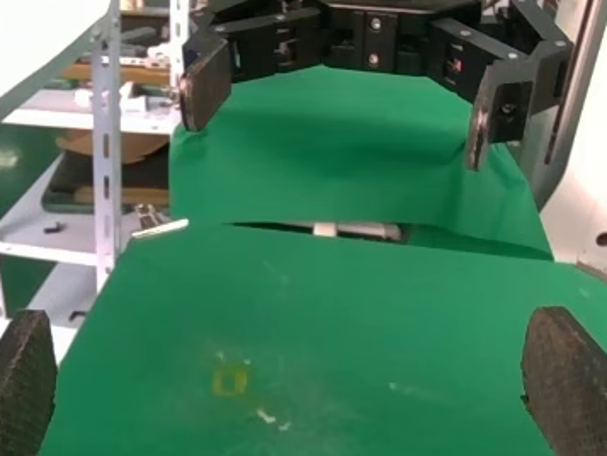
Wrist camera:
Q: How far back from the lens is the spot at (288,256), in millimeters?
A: 895 mm
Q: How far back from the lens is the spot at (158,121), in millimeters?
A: 1513 mm
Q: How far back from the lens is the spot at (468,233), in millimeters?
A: 1449 mm
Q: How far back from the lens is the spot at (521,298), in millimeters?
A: 874 mm
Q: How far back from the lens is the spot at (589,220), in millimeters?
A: 2131 mm
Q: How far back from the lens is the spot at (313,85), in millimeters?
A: 1531 mm
